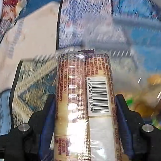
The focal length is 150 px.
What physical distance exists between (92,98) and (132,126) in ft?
0.120

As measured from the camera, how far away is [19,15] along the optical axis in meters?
0.527

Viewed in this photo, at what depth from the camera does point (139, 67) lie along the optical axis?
1.008 ft

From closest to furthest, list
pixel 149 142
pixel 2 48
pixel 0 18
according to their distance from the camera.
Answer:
1. pixel 149 142
2. pixel 2 48
3. pixel 0 18

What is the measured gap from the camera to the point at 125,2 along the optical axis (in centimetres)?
48.6

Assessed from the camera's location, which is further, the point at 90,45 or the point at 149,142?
the point at 90,45

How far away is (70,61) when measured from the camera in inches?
4.98

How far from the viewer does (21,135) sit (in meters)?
0.075

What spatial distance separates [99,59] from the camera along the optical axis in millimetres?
125

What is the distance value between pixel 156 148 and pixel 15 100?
223mm

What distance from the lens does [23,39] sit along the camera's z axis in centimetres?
34.3

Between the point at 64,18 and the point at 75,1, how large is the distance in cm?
8.5

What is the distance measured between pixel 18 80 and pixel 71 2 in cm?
30.8

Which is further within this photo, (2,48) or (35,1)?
(35,1)

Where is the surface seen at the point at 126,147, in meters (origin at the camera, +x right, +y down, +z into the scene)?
(0.026, 0.040, 0.081)

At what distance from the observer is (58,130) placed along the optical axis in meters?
0.100

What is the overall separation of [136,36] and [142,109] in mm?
235

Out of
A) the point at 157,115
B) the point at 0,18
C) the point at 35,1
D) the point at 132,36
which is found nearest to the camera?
the point at 157,115

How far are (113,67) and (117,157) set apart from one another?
0.751 ft

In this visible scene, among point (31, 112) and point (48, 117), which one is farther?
point (31, 112)

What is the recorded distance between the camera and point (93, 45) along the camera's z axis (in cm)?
33.9

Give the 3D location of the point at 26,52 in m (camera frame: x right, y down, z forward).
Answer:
(-0.119, -0.059, 0.318)

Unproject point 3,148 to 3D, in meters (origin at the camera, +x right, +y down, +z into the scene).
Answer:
(-0.041, 0.038, 0.070)
